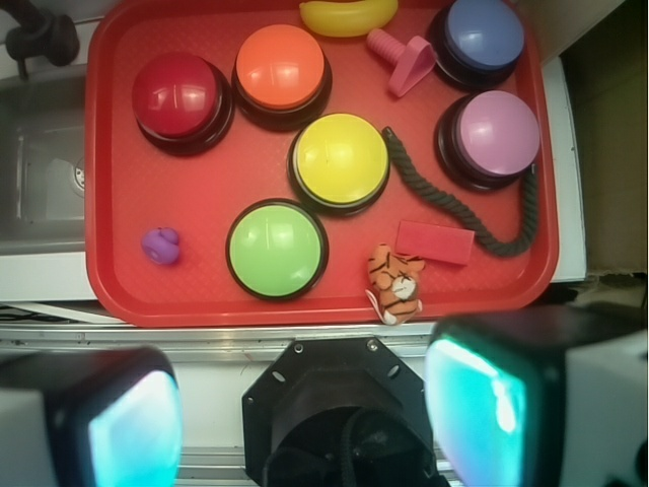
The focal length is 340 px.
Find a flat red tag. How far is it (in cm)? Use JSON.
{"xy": [433, 242], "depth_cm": 28.3}
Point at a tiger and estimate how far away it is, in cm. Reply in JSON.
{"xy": [395, 283], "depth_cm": 25.7}
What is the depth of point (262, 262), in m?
0.262
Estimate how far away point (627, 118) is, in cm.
25.9
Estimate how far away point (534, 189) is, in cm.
29.0
